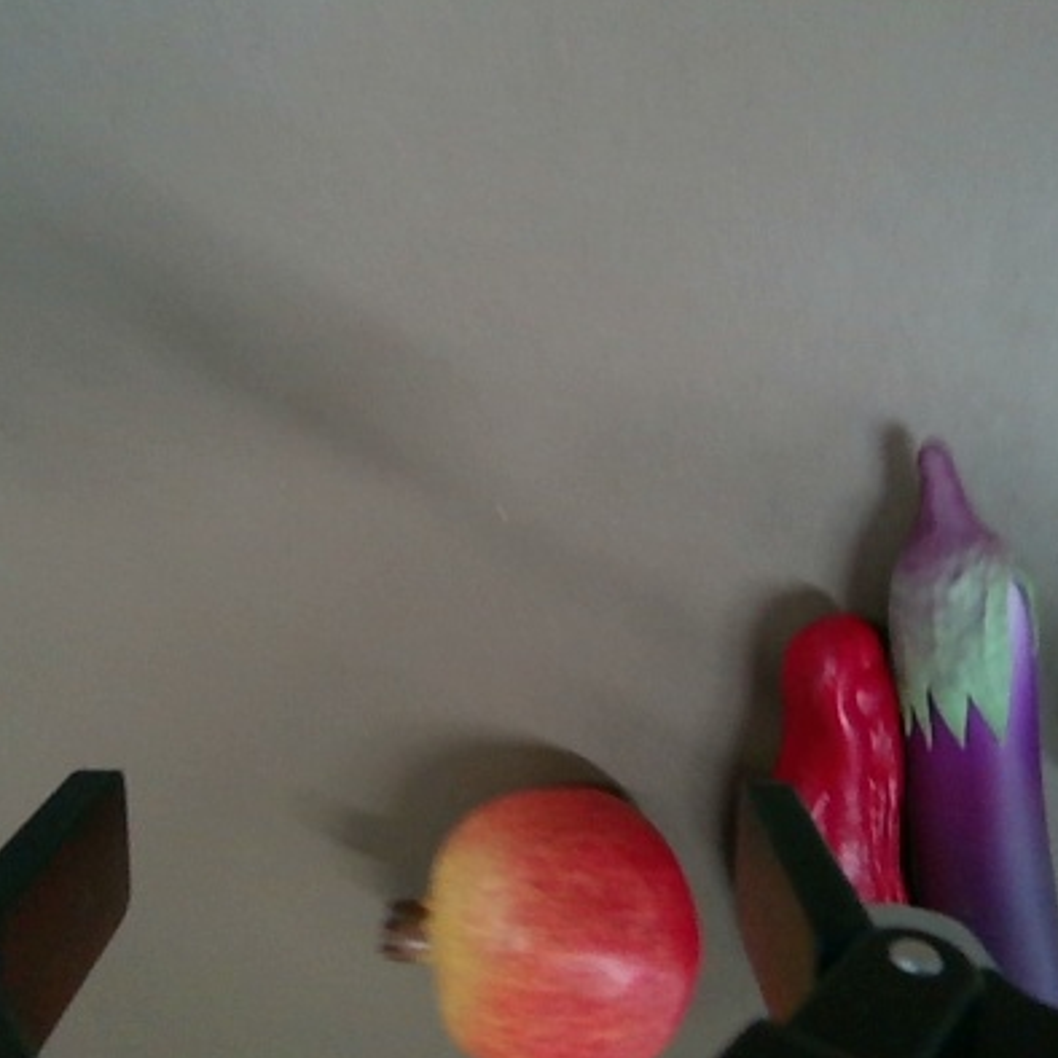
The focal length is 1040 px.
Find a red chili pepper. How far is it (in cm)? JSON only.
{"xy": [841, 755], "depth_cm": 28.1}
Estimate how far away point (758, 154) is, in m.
0.27
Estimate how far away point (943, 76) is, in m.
0.26
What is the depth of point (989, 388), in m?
0.28
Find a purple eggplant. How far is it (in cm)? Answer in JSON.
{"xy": [965, 664], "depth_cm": 26.8}
